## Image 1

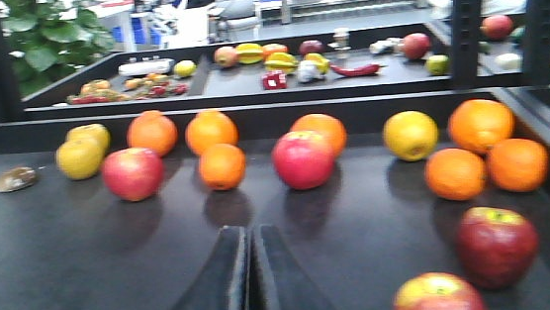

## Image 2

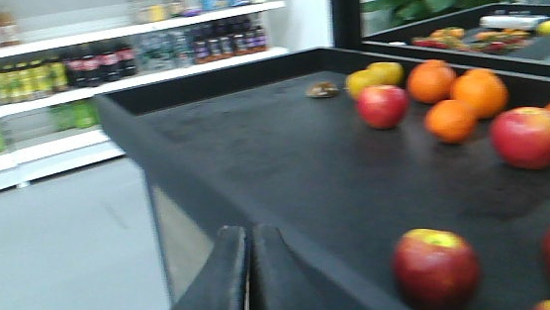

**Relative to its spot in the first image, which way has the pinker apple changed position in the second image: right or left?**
Right

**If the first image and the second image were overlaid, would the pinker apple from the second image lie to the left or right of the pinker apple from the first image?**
Right

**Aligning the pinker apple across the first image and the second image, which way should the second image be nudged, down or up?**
Down

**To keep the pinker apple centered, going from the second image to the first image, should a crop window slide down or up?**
Down

